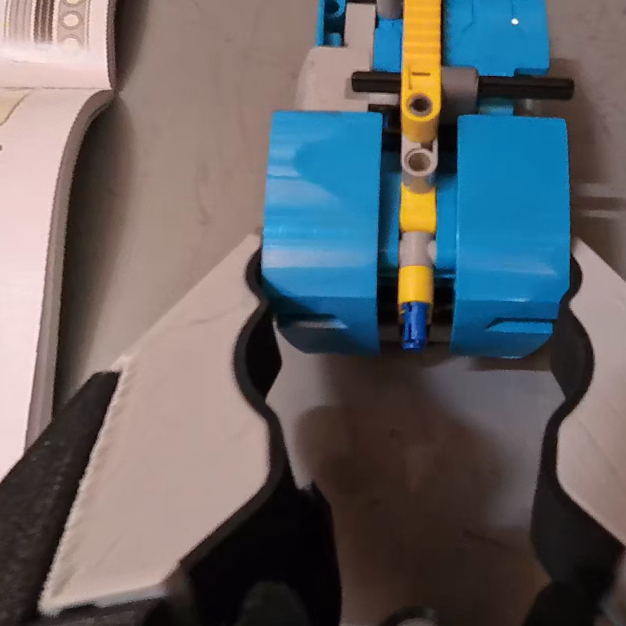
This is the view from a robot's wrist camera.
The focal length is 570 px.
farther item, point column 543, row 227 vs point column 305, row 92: point column 305, row 92
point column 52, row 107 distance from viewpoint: 18.4 cm
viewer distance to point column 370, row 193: 12.0 cm
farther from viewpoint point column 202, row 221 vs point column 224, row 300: point column 202, row 221
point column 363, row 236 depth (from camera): 11.9 cm
